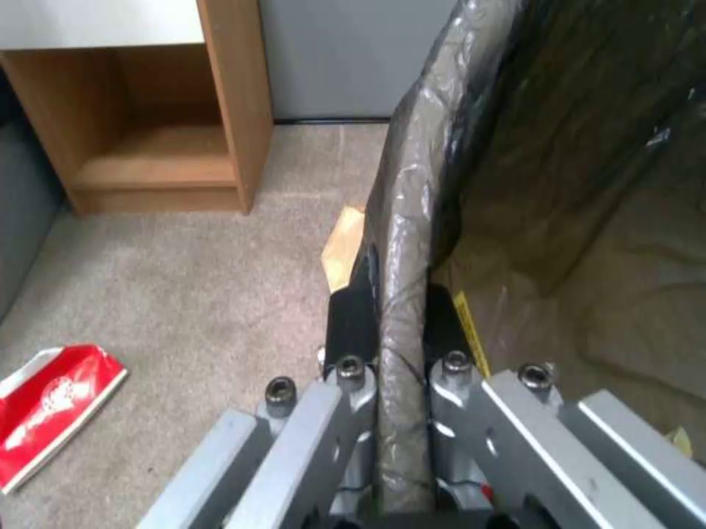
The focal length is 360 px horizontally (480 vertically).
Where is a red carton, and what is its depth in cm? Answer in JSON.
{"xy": [52, 400], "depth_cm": 53.4}
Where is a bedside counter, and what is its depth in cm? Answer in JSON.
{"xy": [140, 111], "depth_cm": 97.0}
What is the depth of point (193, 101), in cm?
99.1
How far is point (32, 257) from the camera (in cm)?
71.5
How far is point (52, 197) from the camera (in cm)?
77.0
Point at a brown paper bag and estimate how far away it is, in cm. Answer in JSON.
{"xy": [344, 242], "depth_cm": 67.9}
